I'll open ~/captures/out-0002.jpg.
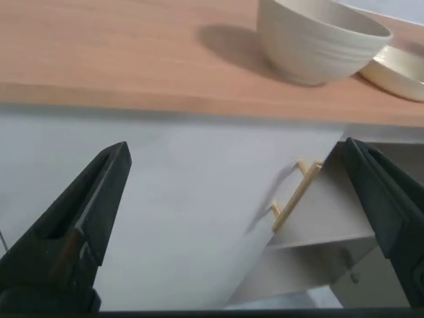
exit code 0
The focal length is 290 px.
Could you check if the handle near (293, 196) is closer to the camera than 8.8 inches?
No.

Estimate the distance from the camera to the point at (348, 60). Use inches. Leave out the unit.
9.8

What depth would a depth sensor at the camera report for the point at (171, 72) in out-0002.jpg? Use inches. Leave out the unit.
9.5

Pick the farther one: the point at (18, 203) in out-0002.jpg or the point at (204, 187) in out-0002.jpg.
point at (204, 187) in out-0002.jpg

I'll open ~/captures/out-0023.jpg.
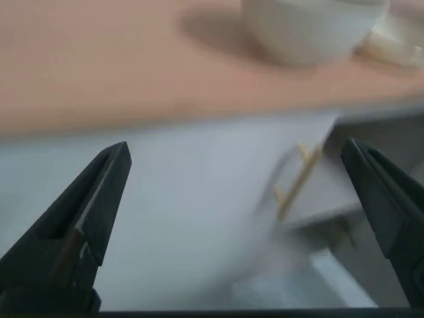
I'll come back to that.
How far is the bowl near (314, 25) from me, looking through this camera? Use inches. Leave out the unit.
8.6

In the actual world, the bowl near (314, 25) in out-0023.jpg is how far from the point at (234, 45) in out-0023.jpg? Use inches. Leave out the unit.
3.9

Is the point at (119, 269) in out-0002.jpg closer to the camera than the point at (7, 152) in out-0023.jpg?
No.

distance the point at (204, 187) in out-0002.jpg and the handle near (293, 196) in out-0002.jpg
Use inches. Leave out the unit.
4.5

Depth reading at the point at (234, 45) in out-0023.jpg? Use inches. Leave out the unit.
11.8

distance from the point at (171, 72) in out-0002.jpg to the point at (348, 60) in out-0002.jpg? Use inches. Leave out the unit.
6.0

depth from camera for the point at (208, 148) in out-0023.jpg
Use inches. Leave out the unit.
10.7

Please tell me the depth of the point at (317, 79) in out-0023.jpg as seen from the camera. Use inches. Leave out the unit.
10.9

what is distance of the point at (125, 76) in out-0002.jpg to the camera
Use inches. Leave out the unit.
8.6

